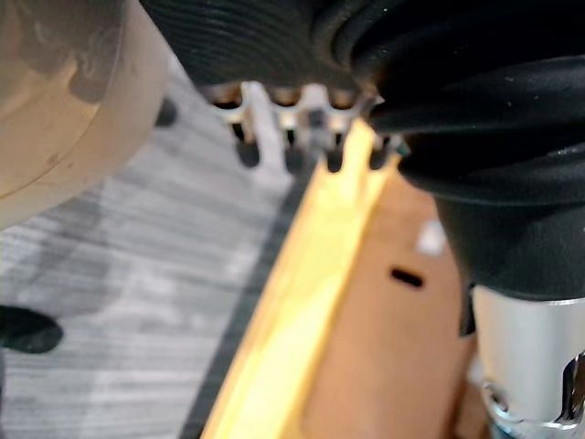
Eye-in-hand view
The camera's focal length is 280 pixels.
[request] is the point at [359, 389] further away than 30 centimeters from cam
(yes/no)
[reply] yes
[request] Roughly how far is the point at [418, 227] from the point at [127, 198] in the actual scene? In centimeters, please. Just the number.
[reply] 55.8
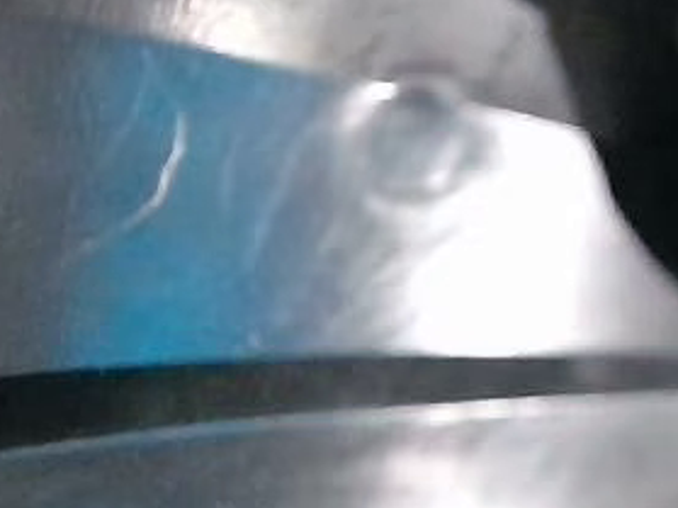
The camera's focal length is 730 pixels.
[request] is the point at [23, 234] further away than 3 centimeters from cam
(yes/no)
[reply] yes
[request] Roughly how far is the point at [251, 251] from the point at [23, 234] in the actual scene? In centimeters, please. Just the number.
[reply] 2.0
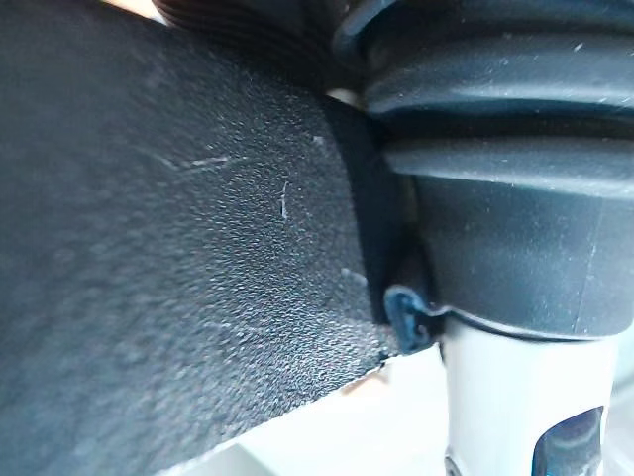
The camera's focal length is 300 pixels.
[request] is the point at [103, 197] further away than 5.1 centimeters from cam
(yes/no)
[reply] yes
[request] Roughly how far is the point at [32, 215] from the point at [525, 301] in the actual scene? In centimeters, please. Just the number.
[reply] 10.8
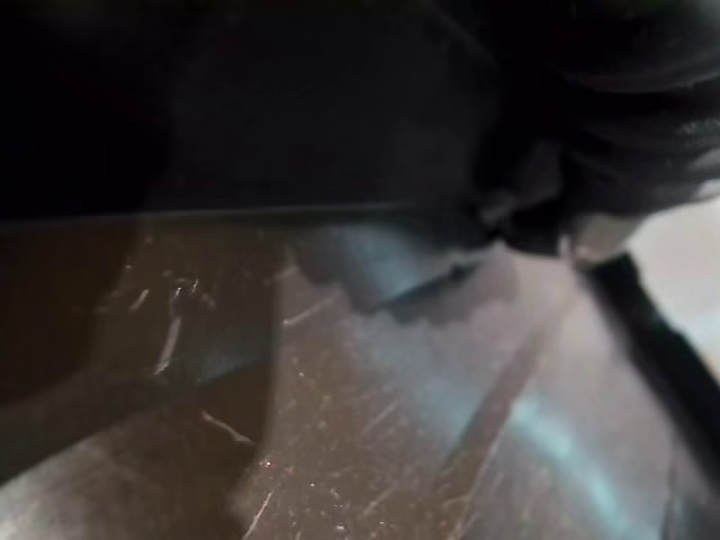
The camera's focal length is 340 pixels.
[request] is the point at [437, 170] further away than 4 centimeters from cam
(yes/no)
[reply] yes
[request] Roughly how far is the point at [147, 113] from the point at [605, 511] in the actual scene? In centimeters, please. Just the number.
[reply] 14.7
